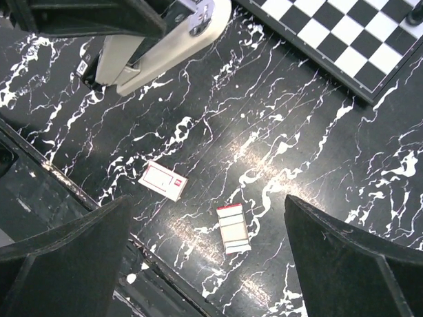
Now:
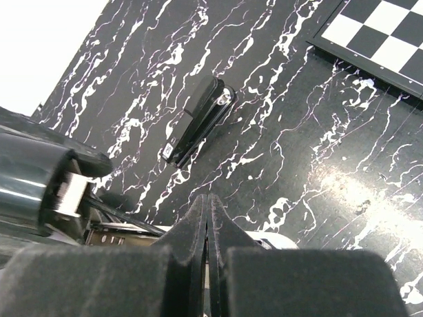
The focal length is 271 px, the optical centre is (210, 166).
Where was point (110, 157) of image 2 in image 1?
[15, 75]
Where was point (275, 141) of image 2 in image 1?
[184, 69]
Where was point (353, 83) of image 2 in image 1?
[248, 26]
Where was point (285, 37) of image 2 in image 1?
out of view
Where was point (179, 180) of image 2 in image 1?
[93, 101]
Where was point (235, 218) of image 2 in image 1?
[146, 134]
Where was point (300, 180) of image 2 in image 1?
[202, 103]
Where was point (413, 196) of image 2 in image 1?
[281, 116]
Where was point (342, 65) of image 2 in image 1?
[241, 11]
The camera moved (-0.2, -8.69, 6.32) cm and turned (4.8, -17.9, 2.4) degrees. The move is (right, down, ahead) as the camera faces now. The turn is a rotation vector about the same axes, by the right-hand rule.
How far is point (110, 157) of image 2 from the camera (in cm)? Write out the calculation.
Same point in image 1: (15, 75)
Lens distortion: small
Corrected for the turn = (15, 75) rotated by (-4.8, 17.9, -2.4) degrees = (123, 116)
Shift in y = 116 - 157 = -41 px
Pixels from centre = 116 - 166 = -50 px
Depth = (focal length * move down - pixels from centre * move ahead) / shift = (271 * (-8.69) - (-50) * 6.32) / (-41) = (-2354.99 - (-316)) / (-41) = -2038.99 / (-41) = 49.7 cm
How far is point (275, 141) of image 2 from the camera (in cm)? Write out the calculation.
Same point in image 1: (184, 69)
Lens distortion: small
Corrected for the turn = (184, 69) rotated by (-4.8, 17.9, -2.4) degrees = (266, 92)
Shift in y = 92 - 141 = -49 px
Pixels from centre = 92 - 166 = -74 px
Depth = (focal length * move down - pixels from centre * move ahead) / shift = (271 * (-8.69) - (-74) * 6.32) / (-49) = (-2354.99 - (-467.68)) / (-49) = -1887.31 / (-49) = 38.5 cm
